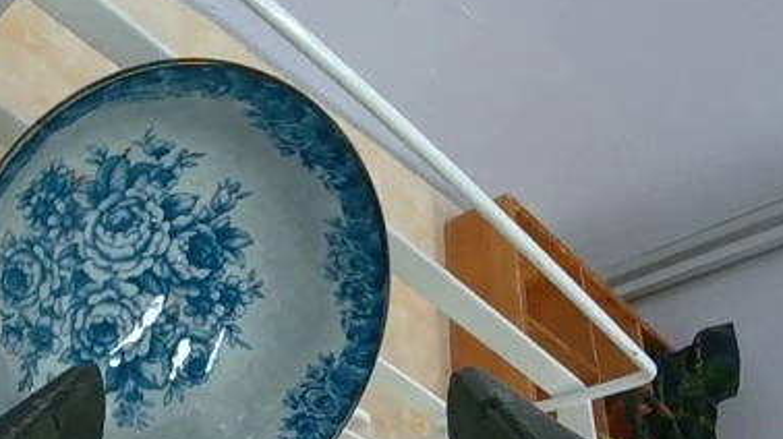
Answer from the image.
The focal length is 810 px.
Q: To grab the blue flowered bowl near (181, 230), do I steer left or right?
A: left
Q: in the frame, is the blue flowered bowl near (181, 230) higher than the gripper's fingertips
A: yes
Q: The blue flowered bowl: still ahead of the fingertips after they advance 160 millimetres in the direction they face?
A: no
